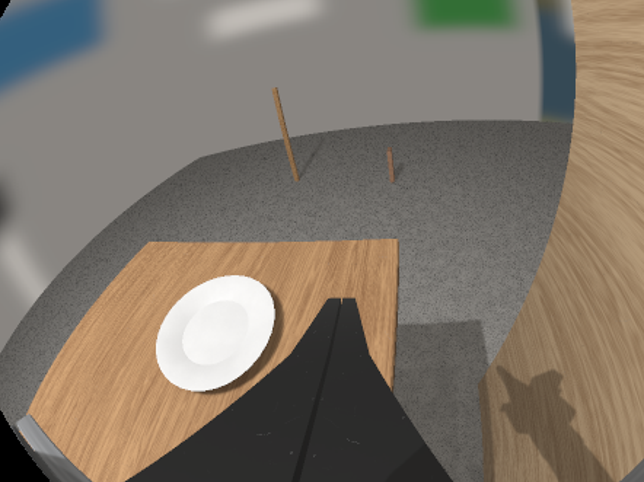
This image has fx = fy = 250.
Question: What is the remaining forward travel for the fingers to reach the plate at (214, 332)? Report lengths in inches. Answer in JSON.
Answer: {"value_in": 5.4}

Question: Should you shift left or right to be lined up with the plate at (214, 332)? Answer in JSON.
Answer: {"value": "left"}

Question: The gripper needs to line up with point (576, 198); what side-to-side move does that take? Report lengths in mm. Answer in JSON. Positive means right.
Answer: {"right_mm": 331}

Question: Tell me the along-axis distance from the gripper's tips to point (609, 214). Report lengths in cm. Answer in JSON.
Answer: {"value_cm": 7.3}

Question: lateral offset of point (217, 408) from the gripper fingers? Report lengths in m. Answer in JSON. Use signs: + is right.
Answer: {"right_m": -0.140}

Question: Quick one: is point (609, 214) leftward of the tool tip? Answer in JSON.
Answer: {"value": false}

